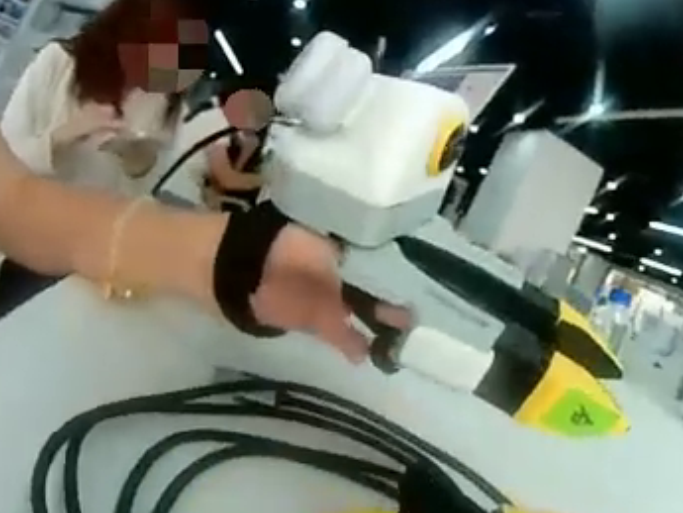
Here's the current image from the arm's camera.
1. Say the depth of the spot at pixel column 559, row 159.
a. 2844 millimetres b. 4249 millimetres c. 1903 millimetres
b. 4249 millimetres
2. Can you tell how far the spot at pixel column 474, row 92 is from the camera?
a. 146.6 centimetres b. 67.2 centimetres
b. 67.2 centimetres
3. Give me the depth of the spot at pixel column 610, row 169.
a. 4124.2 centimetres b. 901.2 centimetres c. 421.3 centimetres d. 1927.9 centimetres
c. 421.3 centimetres
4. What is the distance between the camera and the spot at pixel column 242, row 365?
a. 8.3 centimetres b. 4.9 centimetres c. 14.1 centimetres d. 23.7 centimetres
d. 23.7 centimetres
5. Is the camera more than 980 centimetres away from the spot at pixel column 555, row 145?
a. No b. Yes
a. No
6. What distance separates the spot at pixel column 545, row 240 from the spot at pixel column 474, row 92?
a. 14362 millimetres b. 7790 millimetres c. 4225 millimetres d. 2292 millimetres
c. 4225 millimetres
